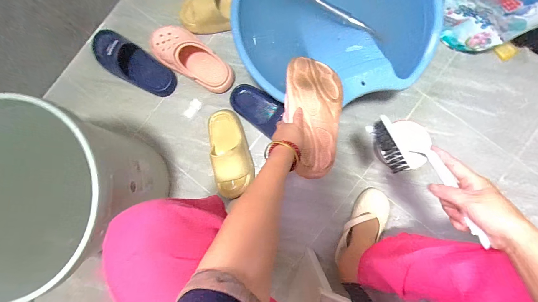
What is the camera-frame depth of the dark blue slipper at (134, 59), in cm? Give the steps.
Opposite edges: (93, 38), (175, 89)
Physical size across the view ≈ 29.4 cm
Apparent size = √((175 - 93)² + (89 - 38)²) = 97 px
Focal length ≈ 240 px
Distance = focal length · physical size / apparent size = 240 · 29.4 / 97 = 72.7 cm
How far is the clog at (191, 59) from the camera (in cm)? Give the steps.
Opposite edges: (152, 33), (233, 83)
Physical size across the view ≈ 28.2 cm
Apparent size = √((233 - 152)² + (83 - 33)²) = 95 px
Distance = focal length · physical size / apparent size = 240 · 28.2 / 95 = 71.2 cm
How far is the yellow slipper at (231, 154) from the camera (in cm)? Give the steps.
Opposite edges: (220, 109), (239, 196)
Physical size across the view ≈ 25.2 cm
Apparent size = √((239 - 220)² + (196 - 109)²) = 89 px
Distance = focal length · physical size / apparent size = 240 · 25.2 / 89 = 68.0 cm
